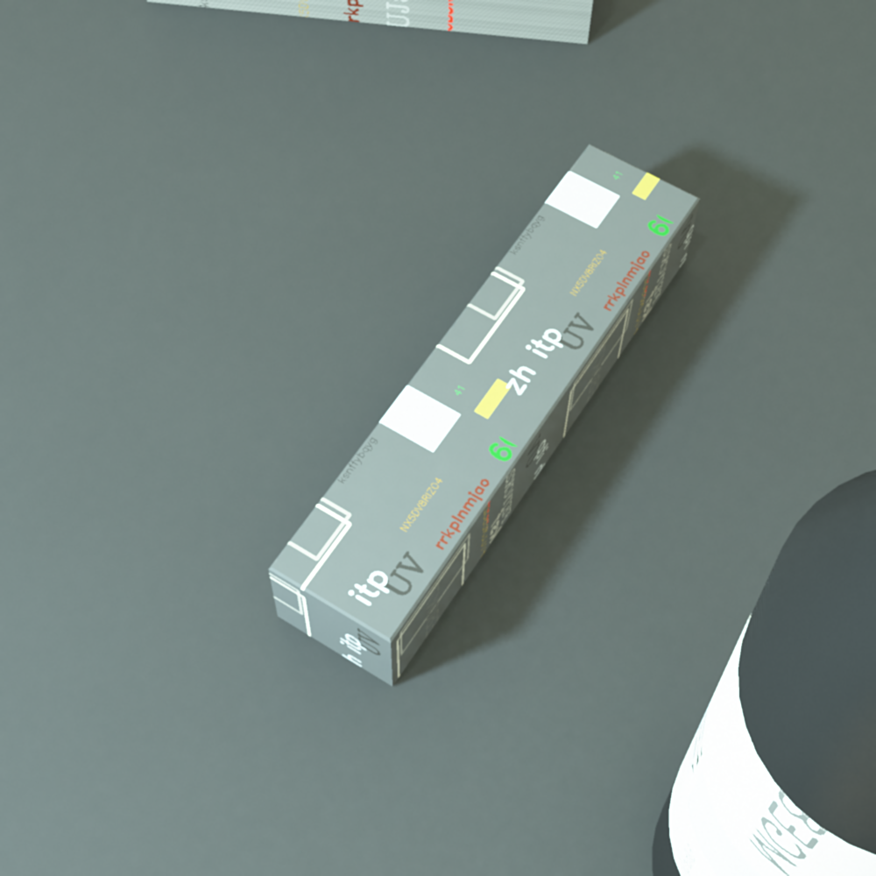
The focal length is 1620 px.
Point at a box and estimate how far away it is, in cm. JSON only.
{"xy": [483, 415], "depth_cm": 51.6}
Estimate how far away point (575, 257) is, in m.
0.55
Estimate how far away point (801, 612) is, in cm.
31.3
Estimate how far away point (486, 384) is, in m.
0.52
